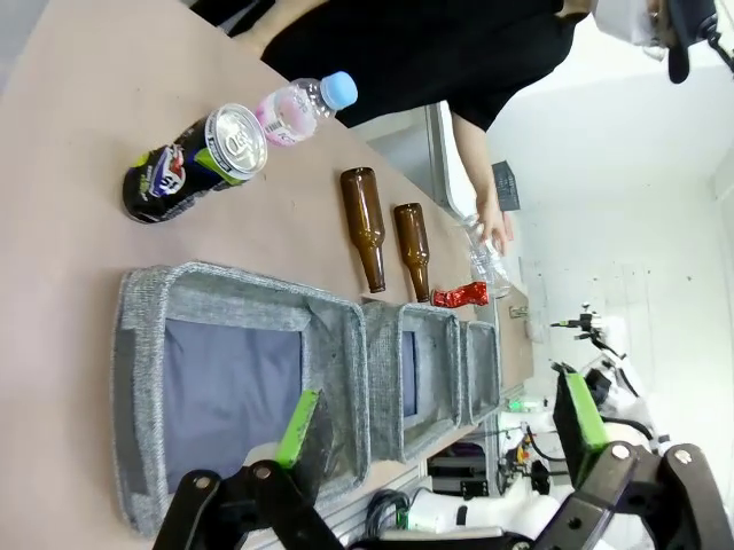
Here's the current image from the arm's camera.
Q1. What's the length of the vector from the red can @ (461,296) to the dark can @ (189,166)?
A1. 72.4 cm

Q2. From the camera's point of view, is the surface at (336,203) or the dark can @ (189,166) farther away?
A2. the surface at (336,203)

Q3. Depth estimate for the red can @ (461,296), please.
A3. 90.5 cm

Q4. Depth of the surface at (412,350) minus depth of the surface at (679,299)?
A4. -194.3 cm

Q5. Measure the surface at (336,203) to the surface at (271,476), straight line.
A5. 55.1 cm

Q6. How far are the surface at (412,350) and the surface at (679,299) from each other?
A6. 312.8 cm

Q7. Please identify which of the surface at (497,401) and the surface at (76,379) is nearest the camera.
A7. the surface at (76,379)

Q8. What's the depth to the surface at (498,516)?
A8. 86.2 cm

